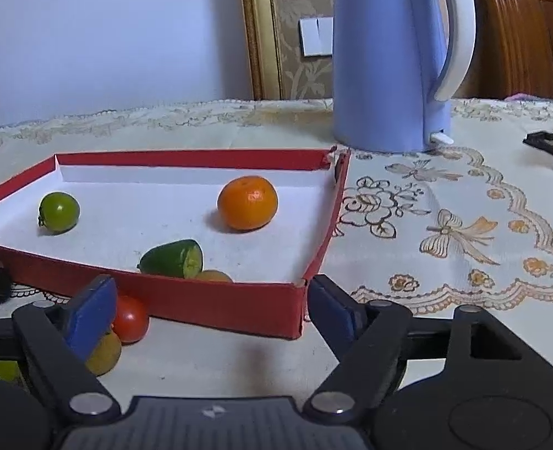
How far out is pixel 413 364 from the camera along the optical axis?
0.541ft

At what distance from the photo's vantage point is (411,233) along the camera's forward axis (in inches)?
11.31

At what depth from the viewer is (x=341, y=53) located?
0.44 metres

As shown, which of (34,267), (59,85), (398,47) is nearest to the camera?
(34,267)

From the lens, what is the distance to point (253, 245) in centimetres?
29.0

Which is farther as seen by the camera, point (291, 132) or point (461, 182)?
point (291, 132)

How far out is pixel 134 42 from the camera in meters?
0.95

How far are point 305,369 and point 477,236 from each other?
0.556 ft

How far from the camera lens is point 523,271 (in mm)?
234

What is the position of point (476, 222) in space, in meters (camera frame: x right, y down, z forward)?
(0.155, 0.001, 0.291)

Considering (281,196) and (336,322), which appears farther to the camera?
(281,196)

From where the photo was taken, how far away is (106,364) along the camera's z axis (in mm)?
178

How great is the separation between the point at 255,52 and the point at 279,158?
2.096 ft

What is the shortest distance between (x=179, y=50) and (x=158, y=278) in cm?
92.9

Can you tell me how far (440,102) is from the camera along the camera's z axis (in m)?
0.41

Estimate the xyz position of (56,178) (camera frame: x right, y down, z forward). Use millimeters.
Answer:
(-246, -50, 413)

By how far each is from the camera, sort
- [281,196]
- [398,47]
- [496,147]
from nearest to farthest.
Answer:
[281,196], [398,47], [496,147]

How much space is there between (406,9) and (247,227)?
28.3cm

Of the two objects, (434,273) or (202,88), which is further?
(202,88)

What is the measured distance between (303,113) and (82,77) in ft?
2.33

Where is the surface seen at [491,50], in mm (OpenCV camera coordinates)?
(582, -429, 902)

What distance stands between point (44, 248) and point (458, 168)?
389 mm

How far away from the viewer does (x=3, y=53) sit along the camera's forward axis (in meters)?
0.91
